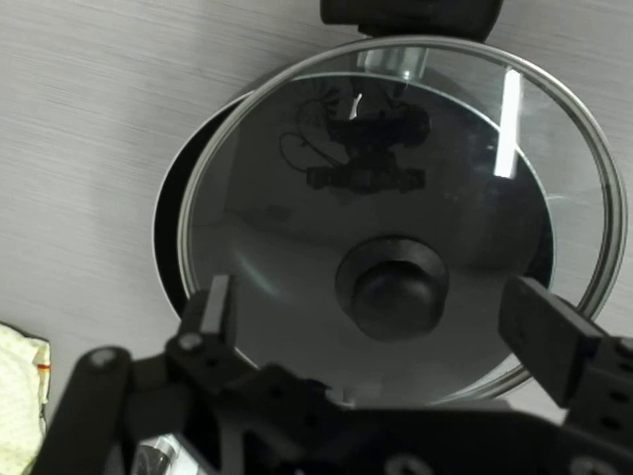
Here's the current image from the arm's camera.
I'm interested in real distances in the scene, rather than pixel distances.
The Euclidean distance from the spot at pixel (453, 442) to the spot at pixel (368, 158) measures 0.19 m.
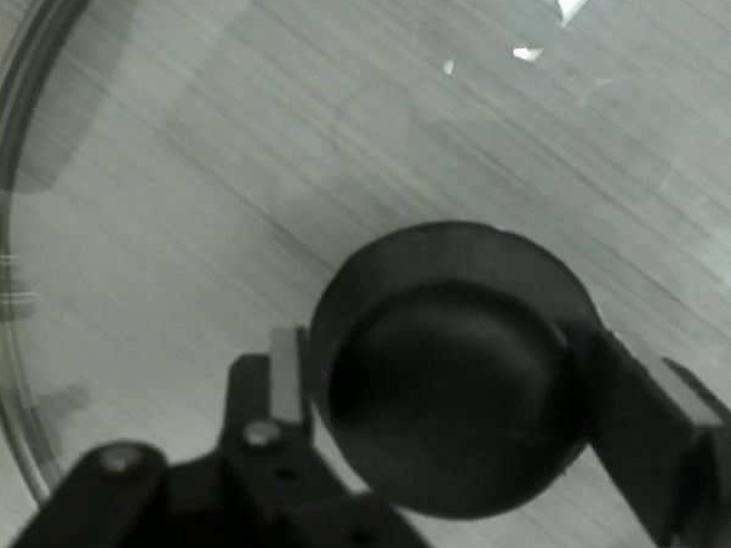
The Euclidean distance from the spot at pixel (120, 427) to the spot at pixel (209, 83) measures 0.10 m.
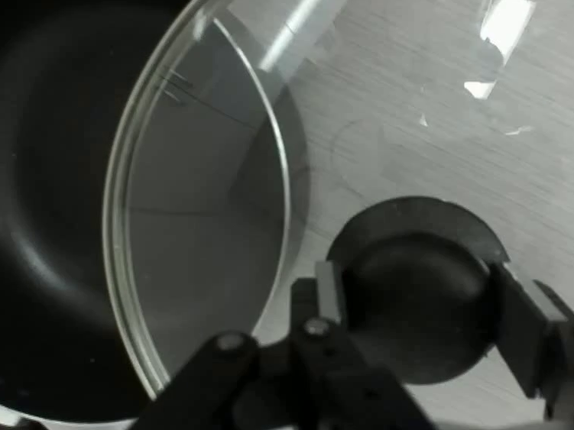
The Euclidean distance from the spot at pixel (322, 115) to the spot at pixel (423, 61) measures 0.07 m.
